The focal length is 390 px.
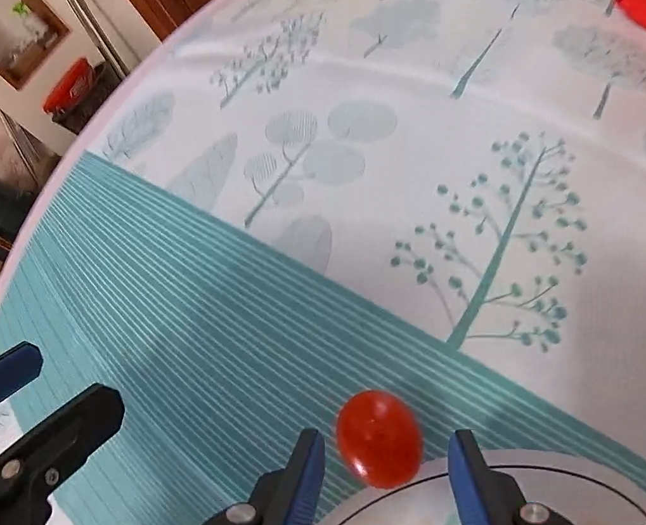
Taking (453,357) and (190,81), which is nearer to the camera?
(453,357)

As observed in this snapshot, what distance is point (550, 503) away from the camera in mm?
109

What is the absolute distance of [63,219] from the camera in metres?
0.310

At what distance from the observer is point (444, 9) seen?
25.6 cm

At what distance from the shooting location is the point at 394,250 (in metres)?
0.178

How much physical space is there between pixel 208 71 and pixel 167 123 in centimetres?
6.4

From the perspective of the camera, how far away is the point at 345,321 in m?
0.171

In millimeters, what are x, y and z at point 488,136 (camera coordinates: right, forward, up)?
(85, 189, 72)

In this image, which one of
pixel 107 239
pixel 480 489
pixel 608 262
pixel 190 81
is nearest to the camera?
pixel 480 489

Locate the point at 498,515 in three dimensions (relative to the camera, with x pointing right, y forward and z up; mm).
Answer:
(37, 64, -54)

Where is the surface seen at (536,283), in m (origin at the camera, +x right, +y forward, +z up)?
(0.091, 0.149, -0.006)

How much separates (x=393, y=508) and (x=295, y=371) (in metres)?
0.074

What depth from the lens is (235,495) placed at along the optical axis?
15.3 centimetres

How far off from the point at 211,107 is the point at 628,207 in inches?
11.30

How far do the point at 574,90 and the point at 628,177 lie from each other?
0.070 meters

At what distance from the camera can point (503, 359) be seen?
0.141 metres

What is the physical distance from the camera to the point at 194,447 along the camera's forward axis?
171 mm

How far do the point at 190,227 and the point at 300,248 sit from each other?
82 millimetres

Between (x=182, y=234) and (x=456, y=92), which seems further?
(x=182, y=234)

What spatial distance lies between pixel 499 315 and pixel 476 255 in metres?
0.030

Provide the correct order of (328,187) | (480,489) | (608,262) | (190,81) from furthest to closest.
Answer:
(190,81) → (328,187) → (608,262) → (480,489)

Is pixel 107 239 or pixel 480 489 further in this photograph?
pixel 107 239

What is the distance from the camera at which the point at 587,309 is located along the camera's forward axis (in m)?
0.136
